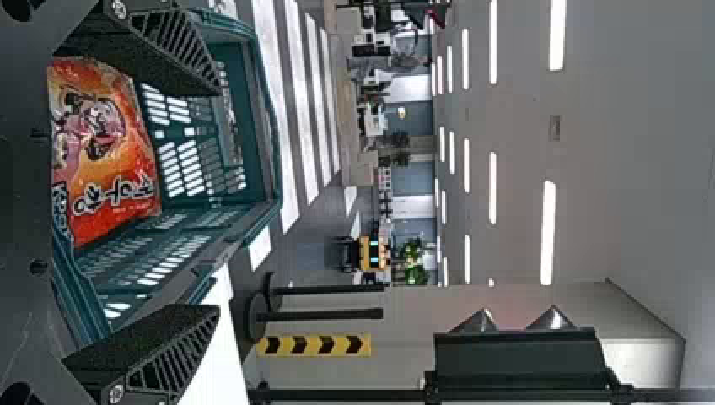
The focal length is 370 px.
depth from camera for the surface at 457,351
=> 1.66 m
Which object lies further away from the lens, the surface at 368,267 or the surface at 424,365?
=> The surface at 368,267
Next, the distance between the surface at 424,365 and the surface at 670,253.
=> 1.71 m
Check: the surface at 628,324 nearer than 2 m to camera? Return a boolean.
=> False
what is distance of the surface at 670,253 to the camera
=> 2.27 m
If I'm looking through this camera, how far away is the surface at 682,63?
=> 2.10 m
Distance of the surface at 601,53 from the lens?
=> 2.89 m
